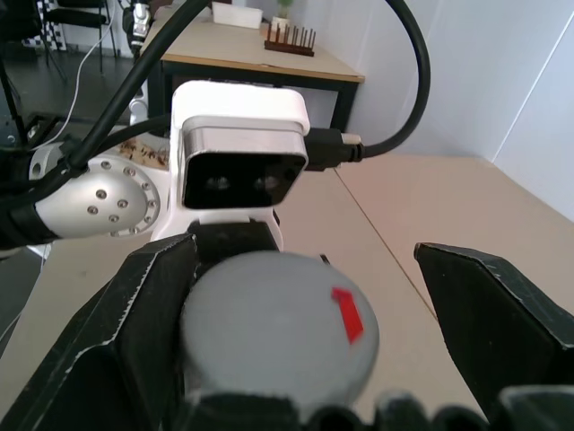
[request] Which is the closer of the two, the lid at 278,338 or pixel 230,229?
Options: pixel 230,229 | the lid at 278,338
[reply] the lid at 278,338
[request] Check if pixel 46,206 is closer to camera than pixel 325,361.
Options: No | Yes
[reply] No
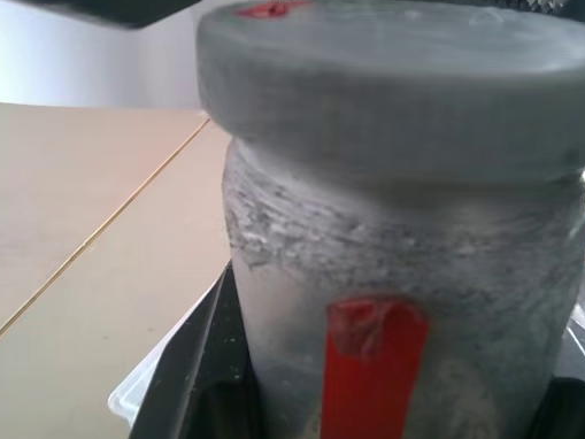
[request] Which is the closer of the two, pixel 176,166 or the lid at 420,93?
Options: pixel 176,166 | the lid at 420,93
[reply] the lid at 420,93
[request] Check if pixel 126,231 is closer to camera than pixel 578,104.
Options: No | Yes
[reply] No
